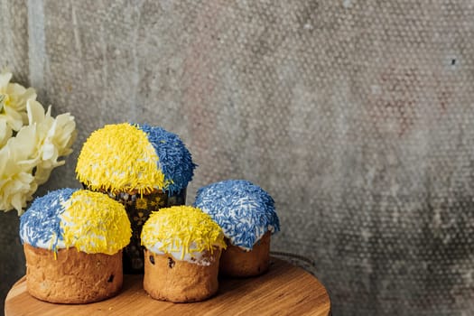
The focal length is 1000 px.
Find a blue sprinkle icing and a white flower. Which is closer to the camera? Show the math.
Blue sprinkle icing: pixel (239, 210), depth ≈ 91.2 cm
White flower: pixel (50, 138), depth ≈ 104.2 cm
Compare the depths: 91.2 < 104.2
Answer: blue sprinkle icing
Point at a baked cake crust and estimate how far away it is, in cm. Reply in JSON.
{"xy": [72, 275], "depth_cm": 86.2}
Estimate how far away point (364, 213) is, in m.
1.13
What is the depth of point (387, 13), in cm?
107.6
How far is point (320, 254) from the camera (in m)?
1.16
